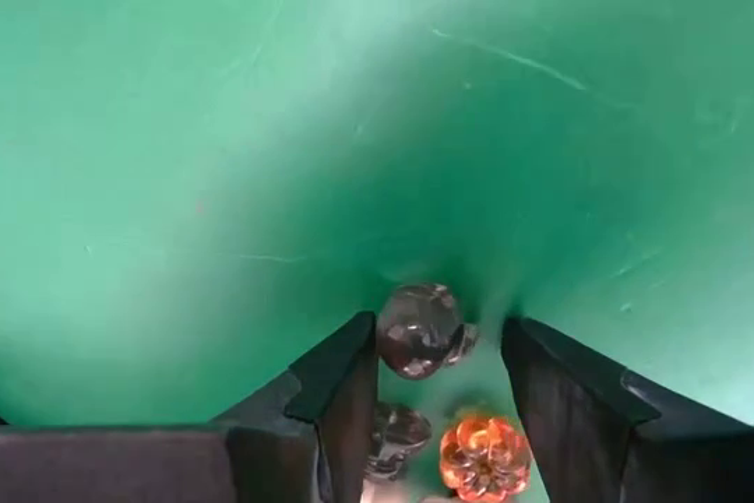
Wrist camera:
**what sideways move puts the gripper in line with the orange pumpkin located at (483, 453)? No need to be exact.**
1 centimetre right

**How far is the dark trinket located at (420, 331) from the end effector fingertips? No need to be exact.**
2 centimetres

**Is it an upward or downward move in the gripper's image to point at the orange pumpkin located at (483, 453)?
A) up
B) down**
B

